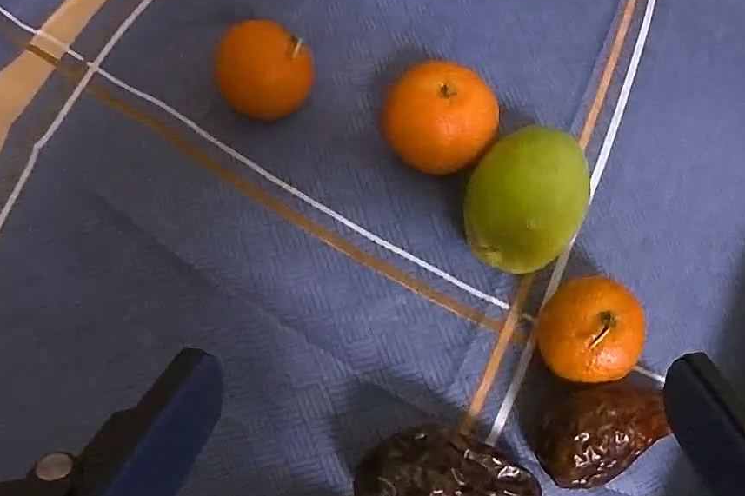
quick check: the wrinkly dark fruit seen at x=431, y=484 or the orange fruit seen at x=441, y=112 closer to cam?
wrinkly dark fruit

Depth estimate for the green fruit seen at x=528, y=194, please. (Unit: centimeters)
15.6

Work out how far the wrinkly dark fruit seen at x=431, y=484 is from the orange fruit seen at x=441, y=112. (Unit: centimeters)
10.9

